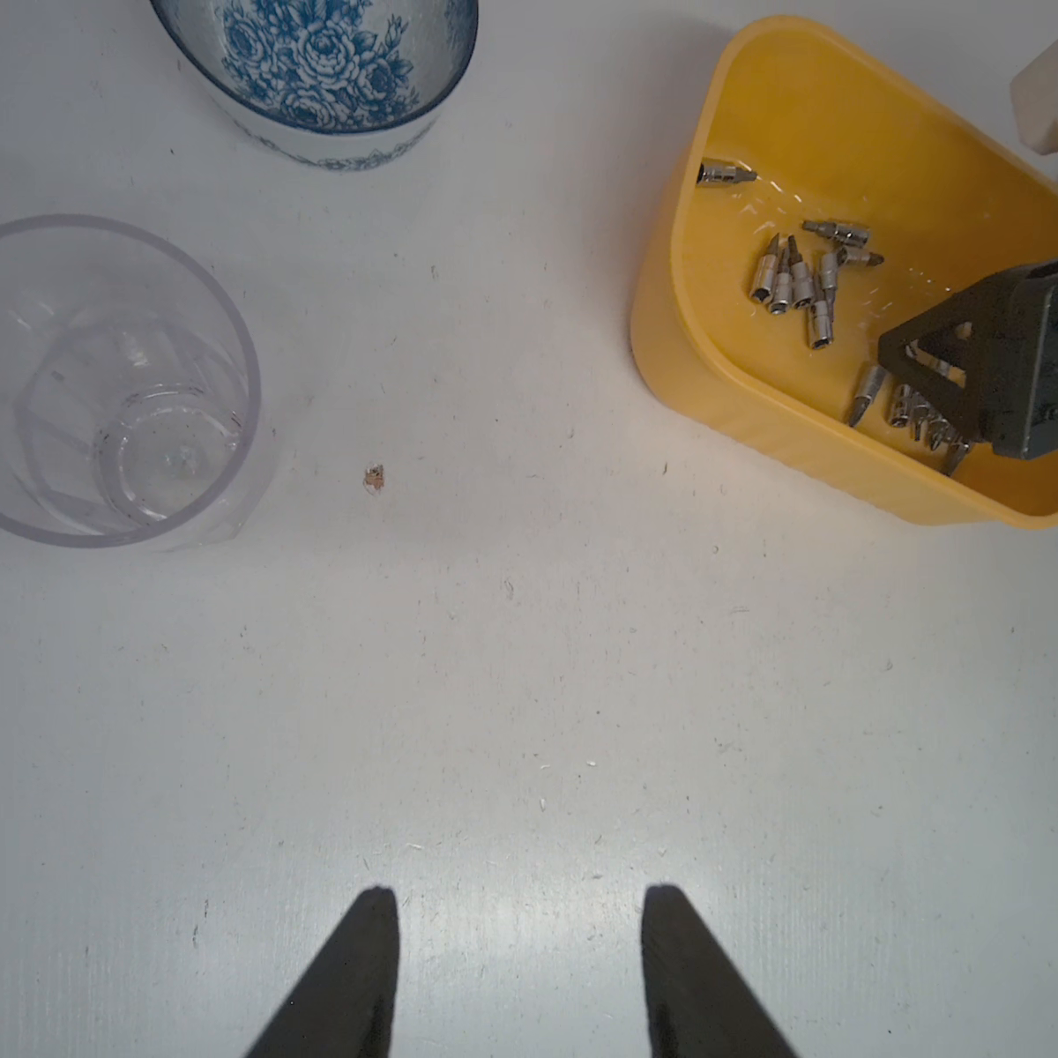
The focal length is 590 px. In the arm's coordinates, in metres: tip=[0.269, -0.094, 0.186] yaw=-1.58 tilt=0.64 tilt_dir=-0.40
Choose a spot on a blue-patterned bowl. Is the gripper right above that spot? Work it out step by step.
Blue-patterned bowl: at (331, 78)
Going straight down, the gripper lands at: (364, 721)
Error right in the image ≈ -0.019 m
Error up in the image ≈ 0.259 m
Image right, in the arm's axes = (cos(yaw), sin(yaw)) = (cos(-1.58), sin(-1.58)) = (-0.009, -1.000)
Image up, in the arm's axes = (-sin(yaw), cos(yaw)) = (1.000, -0.009)
Move = error right × image right + error up × image up = -0.019 × (-0.009, -1.000) + 0.259 × (1.000, -0.009) = (0.259, 0.017) m
Goal = tip + move = (0.269, -0.094) + (0.259, 0.017) = (0.528, -0.077) m
Length of the move = √(0.259² + 0.017²) = 0.260 m
Lined up (within 0.02 m)? 0.260 ≥ 0.02, so no
